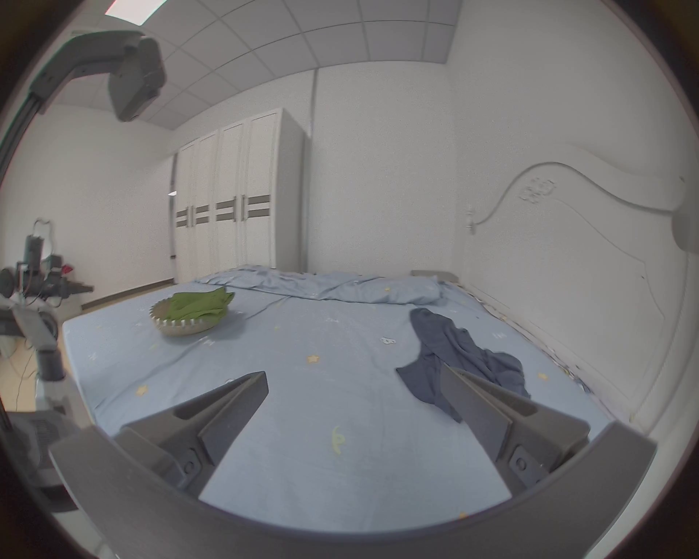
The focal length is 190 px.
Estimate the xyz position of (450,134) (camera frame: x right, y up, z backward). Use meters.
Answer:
(1.049, 1.503, -1.492)

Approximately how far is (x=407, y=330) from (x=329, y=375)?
334 mm

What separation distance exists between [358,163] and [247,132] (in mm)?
1150

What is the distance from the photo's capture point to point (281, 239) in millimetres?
1655

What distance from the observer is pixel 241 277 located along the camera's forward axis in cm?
111.2

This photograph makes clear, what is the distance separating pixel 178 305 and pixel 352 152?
1.981 meters

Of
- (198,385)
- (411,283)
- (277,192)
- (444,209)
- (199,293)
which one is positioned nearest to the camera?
(198,385)

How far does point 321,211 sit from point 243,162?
93.5 centimetres

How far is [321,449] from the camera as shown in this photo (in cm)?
22.5

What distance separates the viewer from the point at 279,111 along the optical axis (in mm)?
1293

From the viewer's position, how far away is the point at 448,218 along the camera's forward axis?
5.550ft

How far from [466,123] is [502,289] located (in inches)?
55.06

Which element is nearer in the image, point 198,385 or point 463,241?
point 198,385

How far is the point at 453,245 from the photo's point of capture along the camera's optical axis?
5.682 ft

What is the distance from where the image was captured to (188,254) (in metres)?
1.829

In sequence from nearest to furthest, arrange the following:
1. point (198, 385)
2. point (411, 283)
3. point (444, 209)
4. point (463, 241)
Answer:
1. point (198, 385)
2. point (411, 283)
3. point (463, 241)
4. point (444, 209)

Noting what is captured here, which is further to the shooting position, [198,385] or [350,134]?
[350,134]

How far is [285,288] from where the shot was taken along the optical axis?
3.309ft

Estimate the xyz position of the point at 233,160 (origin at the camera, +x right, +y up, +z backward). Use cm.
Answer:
(-111.8, 116.6, -147.0)

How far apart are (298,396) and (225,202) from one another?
6.369 feet

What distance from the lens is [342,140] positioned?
1.729 meters

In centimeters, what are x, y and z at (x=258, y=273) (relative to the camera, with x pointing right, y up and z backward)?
(-57.7, 4.3, -113.9)

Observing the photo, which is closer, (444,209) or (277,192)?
(277,192)
